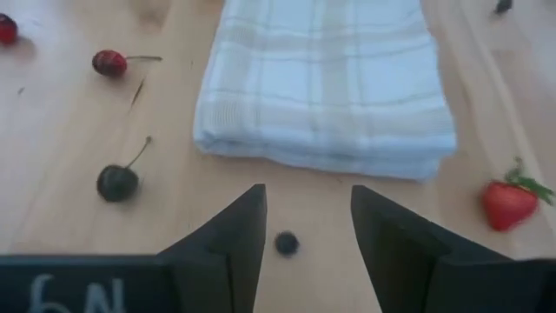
hey which is further back, the red cherry seen at 109,61 or the tiny dark berry red cherry
How wide does the hand have to open to take the tiny dark berry in mm? Roughly is fine. Leave out the unit. 16
Depth of the dark cherry seen at 117,183 from the viewer in mm? Roughly is fine. Leave out the unit. 175
If you measured straight from the checked cloth seen at 326,83 to the dark cherry seen at 117,183 with a ruler, what would you get in mm? Roughly is fine. Leave out the unit. 152
